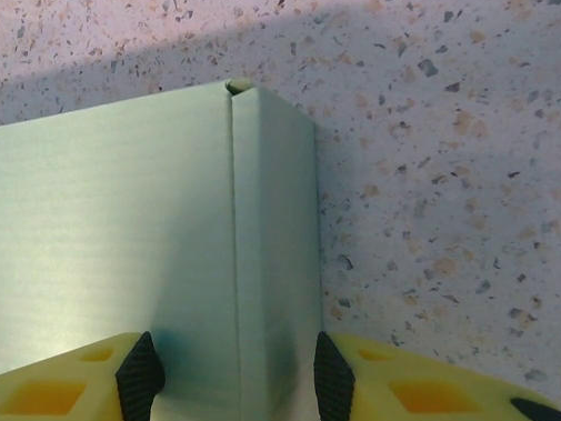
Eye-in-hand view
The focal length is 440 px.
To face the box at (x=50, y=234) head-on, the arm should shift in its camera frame up.
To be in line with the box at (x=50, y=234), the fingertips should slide 0.046 metres left.
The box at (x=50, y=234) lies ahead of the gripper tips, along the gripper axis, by 0.024 metres.
